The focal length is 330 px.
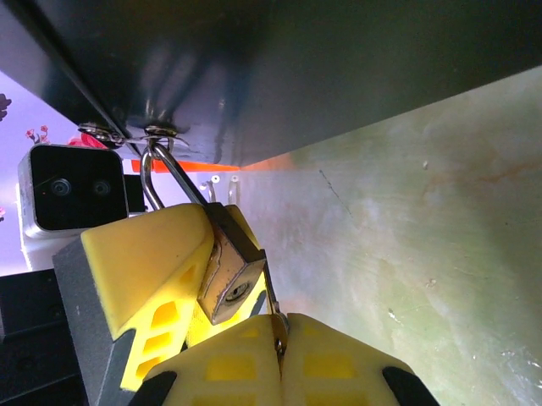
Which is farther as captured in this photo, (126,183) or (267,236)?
(267,236)

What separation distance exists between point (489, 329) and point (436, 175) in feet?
0.14

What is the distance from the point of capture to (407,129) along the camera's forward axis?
10.7 centimetres

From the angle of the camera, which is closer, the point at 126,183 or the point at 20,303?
the point at 20,303

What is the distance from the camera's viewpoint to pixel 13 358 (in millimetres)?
114

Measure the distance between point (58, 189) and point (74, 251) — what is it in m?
0.07

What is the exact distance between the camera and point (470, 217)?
86 millimetres

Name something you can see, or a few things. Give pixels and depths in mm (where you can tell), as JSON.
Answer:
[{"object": "silver shackle", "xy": [167, 176]}, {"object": "keyhole", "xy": [236, 292], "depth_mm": 98}, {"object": "thin dark key", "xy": [272, 298]}, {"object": "padlock", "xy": [227, 277], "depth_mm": 93}]

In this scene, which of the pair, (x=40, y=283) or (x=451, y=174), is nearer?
(x=451, y=174)

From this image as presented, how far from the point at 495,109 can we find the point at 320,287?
4.89 inches

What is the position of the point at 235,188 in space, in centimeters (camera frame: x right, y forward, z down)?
(-4.6, 39.2, -1.8)

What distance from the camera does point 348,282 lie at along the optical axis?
149 mm

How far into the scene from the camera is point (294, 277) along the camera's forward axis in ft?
0.71

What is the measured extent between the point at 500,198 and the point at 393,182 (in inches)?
1.59

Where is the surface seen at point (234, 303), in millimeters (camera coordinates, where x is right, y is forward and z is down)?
(-12, 104, 31)

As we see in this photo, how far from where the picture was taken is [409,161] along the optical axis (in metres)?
0.11

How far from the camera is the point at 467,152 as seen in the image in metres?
0.09

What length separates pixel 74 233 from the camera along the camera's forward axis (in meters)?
0.16
